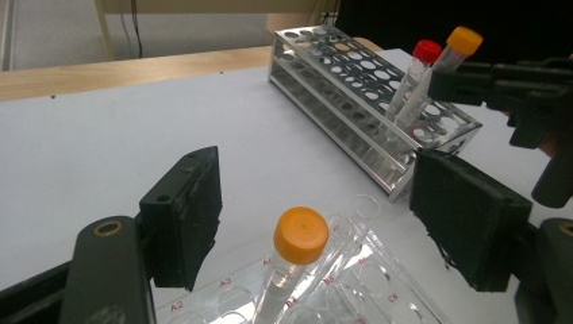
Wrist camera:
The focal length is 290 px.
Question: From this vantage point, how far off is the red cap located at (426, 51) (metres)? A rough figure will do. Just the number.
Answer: 0.25

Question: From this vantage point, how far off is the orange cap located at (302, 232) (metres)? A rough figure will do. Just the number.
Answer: 0.11

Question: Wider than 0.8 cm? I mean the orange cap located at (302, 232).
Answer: yes

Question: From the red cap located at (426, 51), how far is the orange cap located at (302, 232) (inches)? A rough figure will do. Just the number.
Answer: 8

